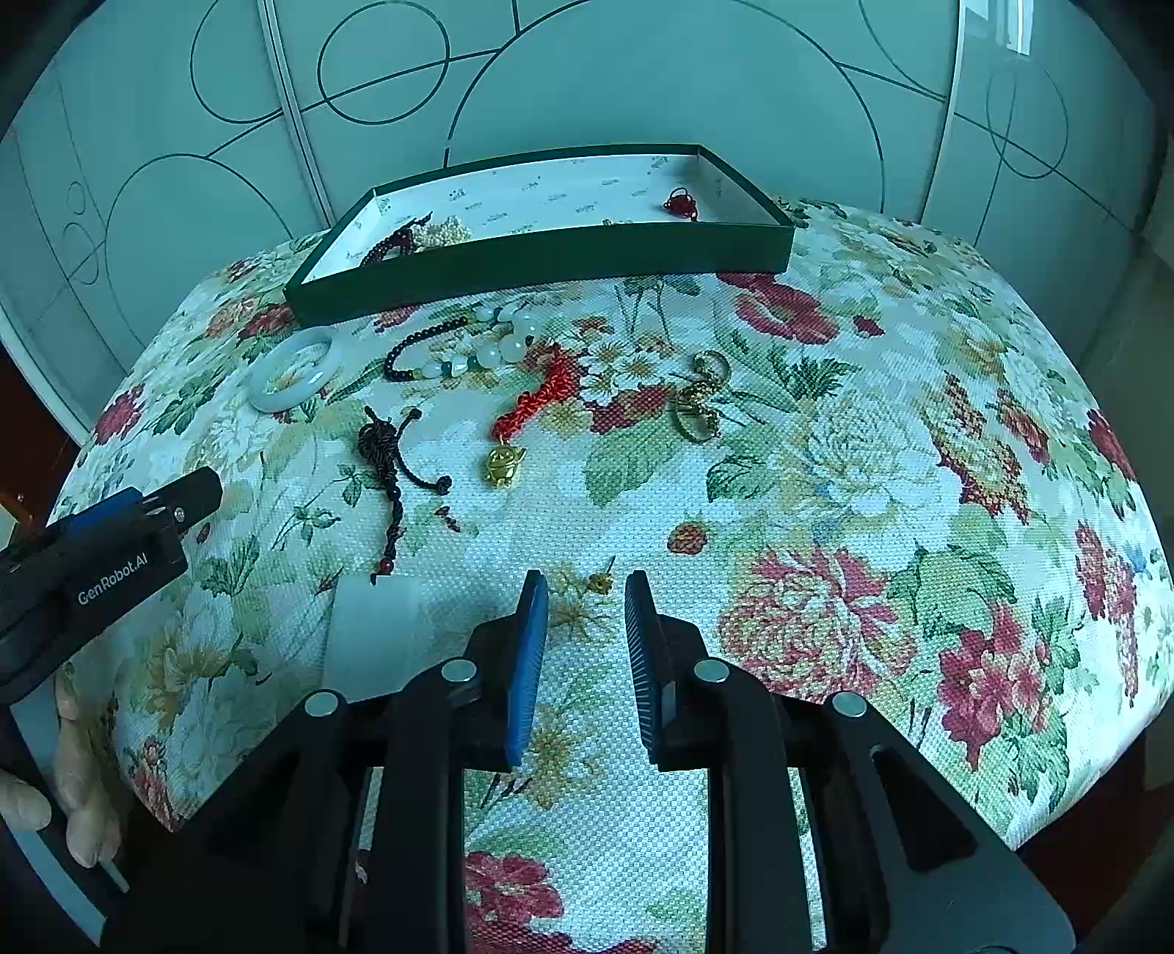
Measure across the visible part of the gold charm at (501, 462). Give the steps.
Physical size: about 1.7 cm
Opposite edges: (491, 484), (511, 445)
Size in pixels = sqrt((511 - 491)^2 + (484 - 445)^2) = 44 px
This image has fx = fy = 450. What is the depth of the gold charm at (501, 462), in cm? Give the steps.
Depth = focal length * physical size / size in pixels = 450 * 1.7 / 44 = 17.4 cm
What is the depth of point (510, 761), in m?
0.064
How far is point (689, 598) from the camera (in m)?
0.141
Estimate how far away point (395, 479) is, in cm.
17.5
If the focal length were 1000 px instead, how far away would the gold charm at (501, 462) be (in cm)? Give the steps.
Depth = focal length * physical size / size in pixels = 1000 * 1.7 / 44 = 38.6 cm
